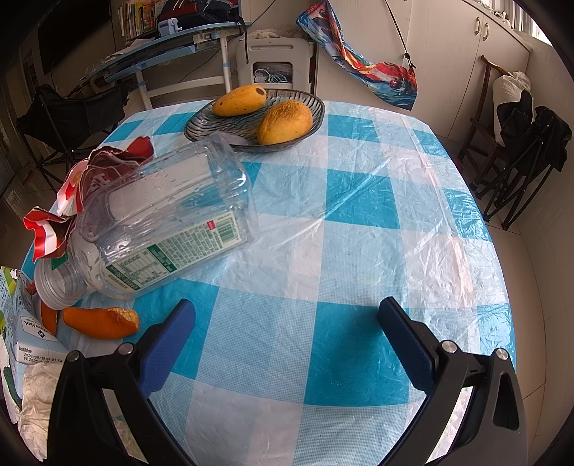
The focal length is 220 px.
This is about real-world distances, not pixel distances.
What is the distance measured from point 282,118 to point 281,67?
92.4 cm

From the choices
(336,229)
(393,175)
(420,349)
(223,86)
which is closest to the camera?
(420,349)

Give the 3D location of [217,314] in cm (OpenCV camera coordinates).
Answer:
(-3.6, 3.9, 10.7)

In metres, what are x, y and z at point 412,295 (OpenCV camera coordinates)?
(0.071, 0.031, 0.108)

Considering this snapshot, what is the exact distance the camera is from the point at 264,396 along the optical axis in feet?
0.274

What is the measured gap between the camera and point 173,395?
0.264 feet

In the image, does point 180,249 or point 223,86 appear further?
point 223,86

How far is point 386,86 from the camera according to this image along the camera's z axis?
2.332 feet

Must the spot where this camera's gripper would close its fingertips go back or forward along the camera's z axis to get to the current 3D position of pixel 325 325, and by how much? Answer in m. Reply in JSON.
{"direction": "back", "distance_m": 0.026}

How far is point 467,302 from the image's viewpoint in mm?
101

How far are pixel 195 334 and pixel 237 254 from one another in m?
0.052

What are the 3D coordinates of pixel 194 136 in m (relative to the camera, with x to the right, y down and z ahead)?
(-0.091, -0.102, 0.186)

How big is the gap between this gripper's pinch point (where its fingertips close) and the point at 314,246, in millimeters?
37

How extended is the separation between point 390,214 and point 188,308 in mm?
139

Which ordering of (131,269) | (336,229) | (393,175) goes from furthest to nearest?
(393,175) → (336,229) → (131,269)

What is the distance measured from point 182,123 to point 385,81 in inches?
35.64

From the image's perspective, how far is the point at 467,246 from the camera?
124 millimetres

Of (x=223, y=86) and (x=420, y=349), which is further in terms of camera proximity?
(x=223, y=86)

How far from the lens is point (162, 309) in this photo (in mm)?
107

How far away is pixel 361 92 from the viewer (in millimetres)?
817

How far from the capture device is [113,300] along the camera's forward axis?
0.107m

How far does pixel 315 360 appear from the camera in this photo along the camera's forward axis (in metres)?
0.094

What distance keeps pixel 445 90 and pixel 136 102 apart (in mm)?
1691

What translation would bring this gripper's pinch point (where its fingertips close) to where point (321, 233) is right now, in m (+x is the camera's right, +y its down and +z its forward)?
(0.020, -0.041, 0.005)

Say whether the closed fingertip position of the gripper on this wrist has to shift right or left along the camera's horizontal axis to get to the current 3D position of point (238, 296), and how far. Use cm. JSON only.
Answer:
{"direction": "left", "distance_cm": 2.7}

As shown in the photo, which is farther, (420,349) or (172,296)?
(172,296)

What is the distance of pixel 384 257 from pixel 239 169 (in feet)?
0.312
